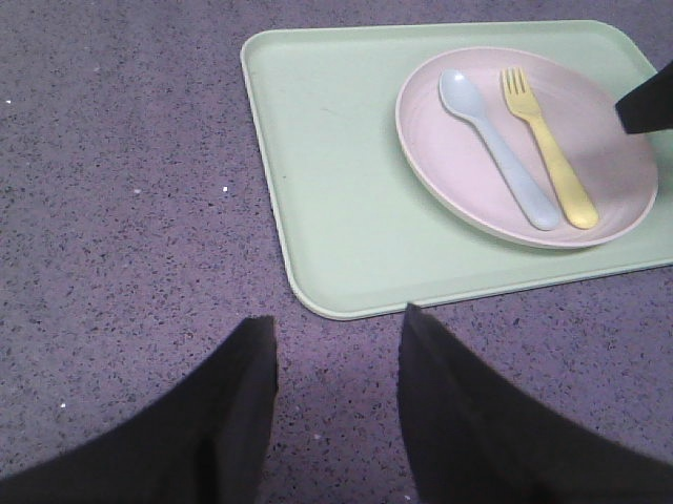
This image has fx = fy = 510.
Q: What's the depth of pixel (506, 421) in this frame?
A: 2.9 inches
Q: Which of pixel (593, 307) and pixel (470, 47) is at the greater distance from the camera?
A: pixel (470, 47)
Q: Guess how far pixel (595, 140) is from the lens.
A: 16.6 inches
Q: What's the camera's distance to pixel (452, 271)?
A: 13.5 inches
